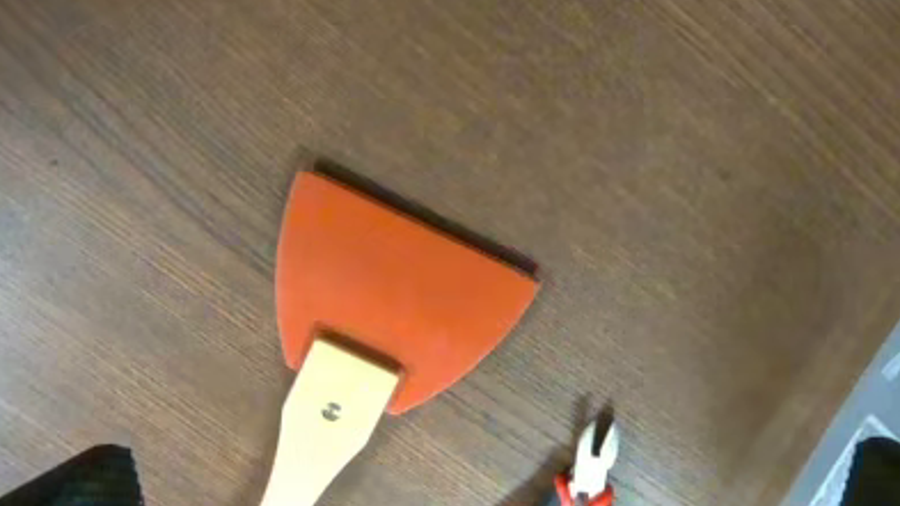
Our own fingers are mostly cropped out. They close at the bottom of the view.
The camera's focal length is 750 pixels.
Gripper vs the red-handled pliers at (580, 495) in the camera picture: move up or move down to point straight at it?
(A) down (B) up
A
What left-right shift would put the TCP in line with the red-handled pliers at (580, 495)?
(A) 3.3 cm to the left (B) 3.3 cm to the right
B
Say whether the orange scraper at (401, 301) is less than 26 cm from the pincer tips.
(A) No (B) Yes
B
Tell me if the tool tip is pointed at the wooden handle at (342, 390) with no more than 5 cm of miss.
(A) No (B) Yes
A
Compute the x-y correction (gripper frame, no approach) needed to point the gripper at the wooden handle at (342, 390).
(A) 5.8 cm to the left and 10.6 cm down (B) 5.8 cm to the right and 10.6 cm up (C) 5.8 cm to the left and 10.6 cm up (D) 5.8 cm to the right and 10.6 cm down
A
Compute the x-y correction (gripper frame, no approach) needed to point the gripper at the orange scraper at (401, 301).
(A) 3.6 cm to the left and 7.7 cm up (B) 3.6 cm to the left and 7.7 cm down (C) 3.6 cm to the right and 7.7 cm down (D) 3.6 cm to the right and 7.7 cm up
B
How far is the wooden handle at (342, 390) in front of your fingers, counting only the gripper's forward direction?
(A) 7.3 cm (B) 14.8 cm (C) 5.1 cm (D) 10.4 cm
B
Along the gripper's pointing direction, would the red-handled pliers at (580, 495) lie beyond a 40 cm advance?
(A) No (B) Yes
A
